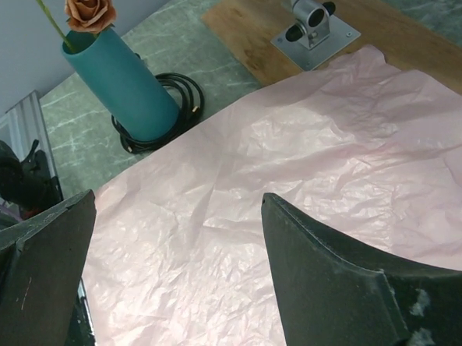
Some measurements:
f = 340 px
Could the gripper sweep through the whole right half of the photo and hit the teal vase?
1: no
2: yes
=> 1: no
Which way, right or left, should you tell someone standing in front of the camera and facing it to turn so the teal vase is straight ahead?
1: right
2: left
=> 1: right
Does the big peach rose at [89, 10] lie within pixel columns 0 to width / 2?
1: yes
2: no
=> 1: yes
